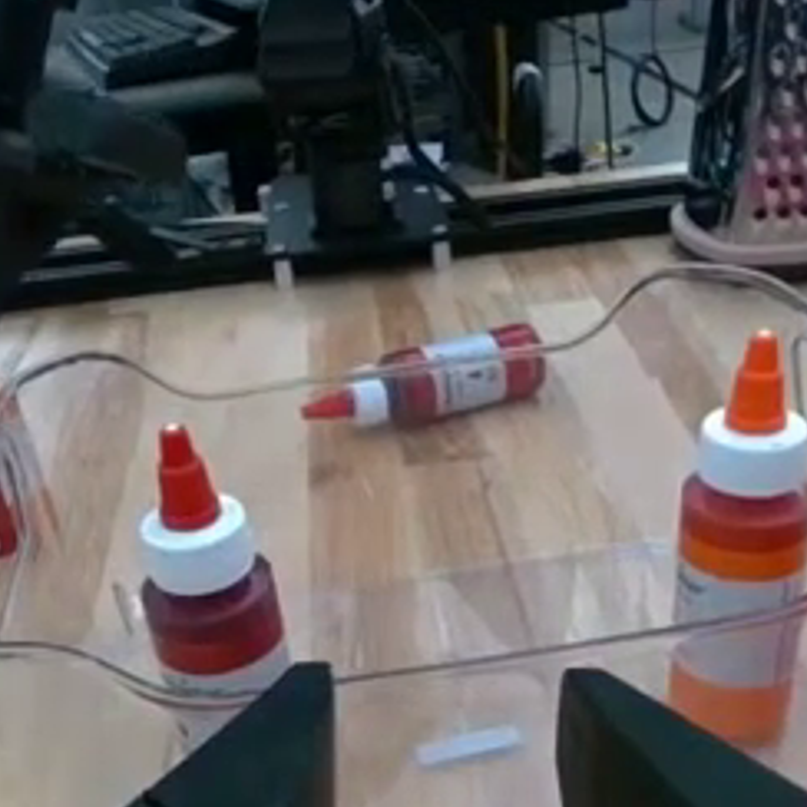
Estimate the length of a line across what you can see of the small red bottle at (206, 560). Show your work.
Actual size: about 2.7 cm
Opposite edges: (145, 576), (254, 549)
Size in pixels = sqrt((254 - 145)^2 + (576 - 549)^2) = 112 px
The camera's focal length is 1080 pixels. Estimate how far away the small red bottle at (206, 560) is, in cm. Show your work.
Distance from the camera = focal length * actual size / size in pixels = 1080 * 2.7 / 112 = 26.0 cm
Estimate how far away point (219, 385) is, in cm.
59.7
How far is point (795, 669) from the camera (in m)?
0.279
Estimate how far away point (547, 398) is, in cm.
53.8
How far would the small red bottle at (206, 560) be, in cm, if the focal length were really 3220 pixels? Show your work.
Distance from the camera = focal length * actual size / size in pixels = 3220 * 2.7 / 112 = 77.6 cm
